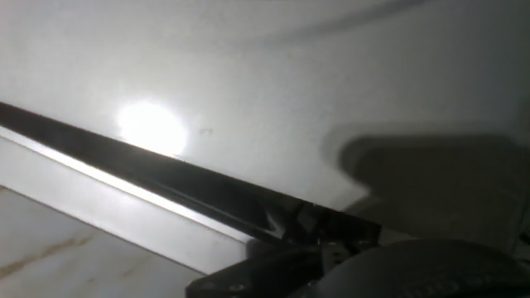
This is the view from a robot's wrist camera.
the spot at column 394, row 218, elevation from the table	0.0 cm
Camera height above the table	19.9 cm
